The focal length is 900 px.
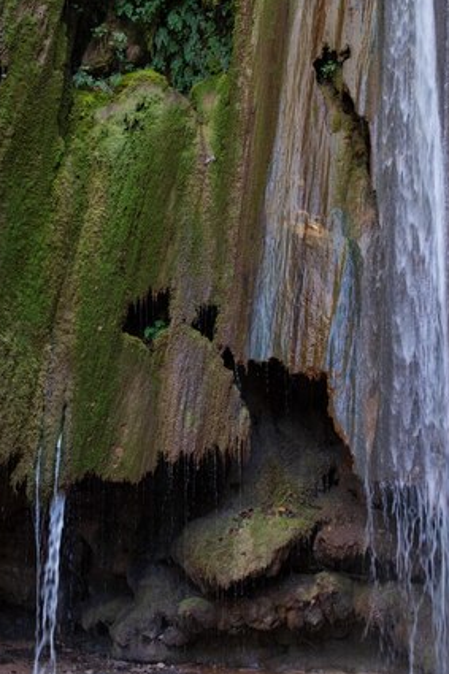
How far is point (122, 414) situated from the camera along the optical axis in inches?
326

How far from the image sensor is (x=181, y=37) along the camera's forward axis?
31.9 feet

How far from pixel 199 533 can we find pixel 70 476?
135 cm

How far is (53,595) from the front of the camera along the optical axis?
8812 millimetres

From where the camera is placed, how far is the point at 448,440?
7783 millimetres

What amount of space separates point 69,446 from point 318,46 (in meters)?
4.60

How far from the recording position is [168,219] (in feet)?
29.2

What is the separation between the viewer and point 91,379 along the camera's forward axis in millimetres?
8300

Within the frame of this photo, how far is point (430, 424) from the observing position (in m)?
7.90

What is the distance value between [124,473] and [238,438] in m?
1.11

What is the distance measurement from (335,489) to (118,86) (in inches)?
183

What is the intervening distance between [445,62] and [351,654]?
5.56 metres

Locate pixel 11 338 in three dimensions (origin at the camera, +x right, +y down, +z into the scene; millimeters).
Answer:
(-1930, 15, 8099)

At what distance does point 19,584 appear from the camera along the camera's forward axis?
30.1 ft

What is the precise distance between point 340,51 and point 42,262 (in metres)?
3.56

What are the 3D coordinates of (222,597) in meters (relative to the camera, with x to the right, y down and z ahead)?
(-0.01, 2.39, 8.14)

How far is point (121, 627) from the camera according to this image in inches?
332

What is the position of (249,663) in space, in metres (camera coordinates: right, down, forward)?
(0.24, 3.05, 8.22)
